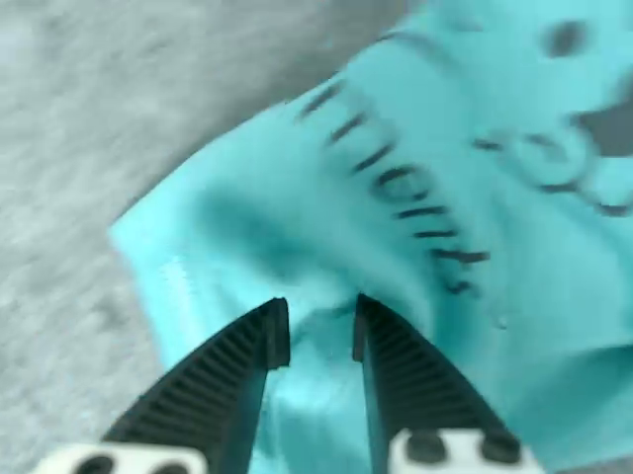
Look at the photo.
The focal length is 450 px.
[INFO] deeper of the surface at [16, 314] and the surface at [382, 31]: the surface at [16, 314]
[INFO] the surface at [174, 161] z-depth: 13.8 cm
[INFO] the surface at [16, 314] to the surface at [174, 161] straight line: 7.7 cm
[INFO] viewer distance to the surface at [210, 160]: 13.5 cm
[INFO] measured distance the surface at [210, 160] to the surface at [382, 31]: 6.2 cm
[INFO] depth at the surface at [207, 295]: 14.4 cm
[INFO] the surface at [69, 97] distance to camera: 13.6 cm
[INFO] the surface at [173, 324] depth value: 14.7 cm
